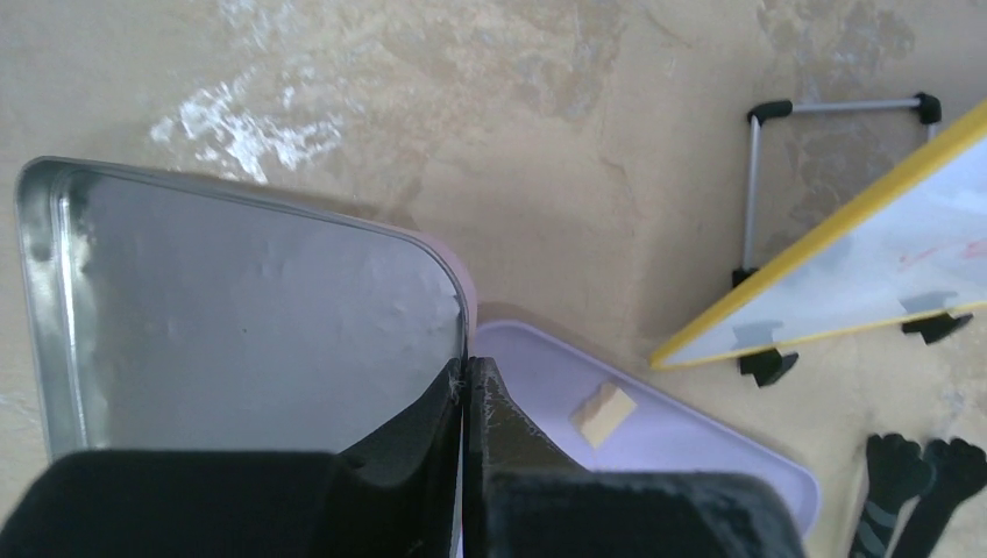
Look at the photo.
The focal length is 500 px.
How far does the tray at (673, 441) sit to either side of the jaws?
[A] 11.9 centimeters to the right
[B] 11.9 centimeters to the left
A
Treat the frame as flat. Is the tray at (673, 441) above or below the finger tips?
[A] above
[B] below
B
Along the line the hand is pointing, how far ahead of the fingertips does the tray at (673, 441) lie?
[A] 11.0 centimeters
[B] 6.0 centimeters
B
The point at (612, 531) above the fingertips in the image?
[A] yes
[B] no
B
